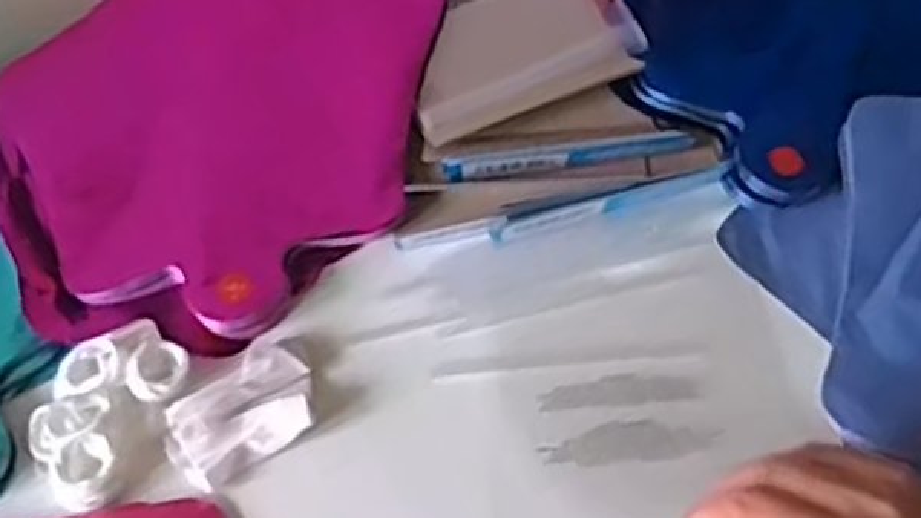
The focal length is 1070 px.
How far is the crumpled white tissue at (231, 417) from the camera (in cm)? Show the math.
Opposite edges: (173, 466), (310, 365)
Physical size: about 7.2 cm
Size in pixels = sqrt((310 - 173)^2 + (466 - 365)^2) = 170 px
Depth = focal length * physical size / size in pixels = 1070 * 7.2 / 170 = 45.3 cm
